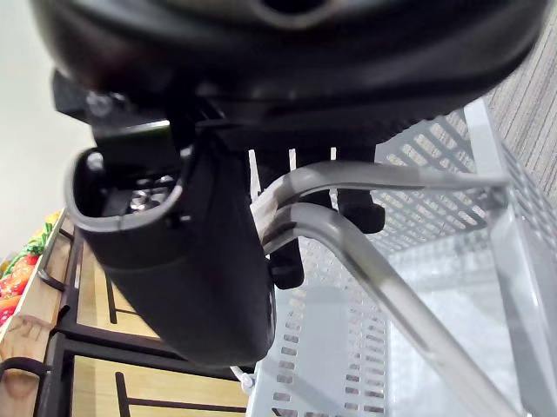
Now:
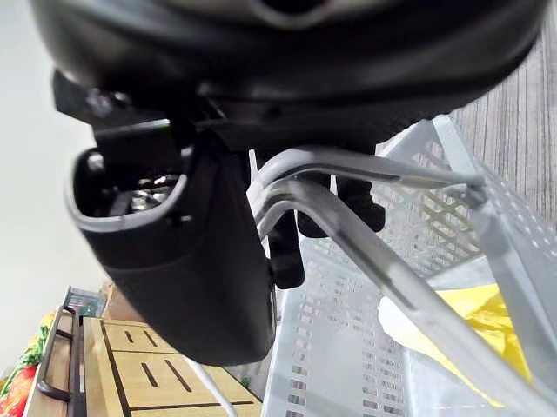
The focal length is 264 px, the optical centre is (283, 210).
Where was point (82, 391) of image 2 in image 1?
[76, 287]
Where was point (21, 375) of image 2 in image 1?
[24, 261]
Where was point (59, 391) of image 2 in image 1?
[56, 281]
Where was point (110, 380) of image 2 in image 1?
[102, 282]
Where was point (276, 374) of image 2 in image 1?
hidden
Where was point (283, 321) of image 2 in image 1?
hidden
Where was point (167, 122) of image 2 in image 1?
on the gripper
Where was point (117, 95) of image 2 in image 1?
on the gripper
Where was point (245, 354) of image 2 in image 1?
on the gripper
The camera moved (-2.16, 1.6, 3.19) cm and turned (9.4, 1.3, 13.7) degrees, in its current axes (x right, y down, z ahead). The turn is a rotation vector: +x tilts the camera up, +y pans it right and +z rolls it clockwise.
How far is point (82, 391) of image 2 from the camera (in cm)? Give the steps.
In image 1: (76, 287)
Lens distortion: small
Without the rotation = (76, 287) rotated by (-9.4, -1.3, -13.7) degrees = (81, 393)
Parallax in y = 393 − 391 = 2 px, too small to triangulate
Depth ≈ 58.0 cm
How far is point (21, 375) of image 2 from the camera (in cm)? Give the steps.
In image 1: (24, 261)
Lens distortion: too large to triangulate
Depth ≈ 59.5 cm
